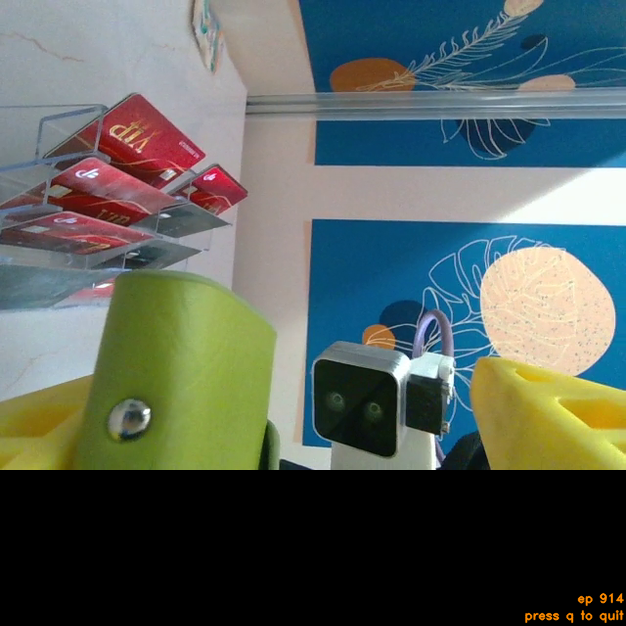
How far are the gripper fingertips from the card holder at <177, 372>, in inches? around 2 inches
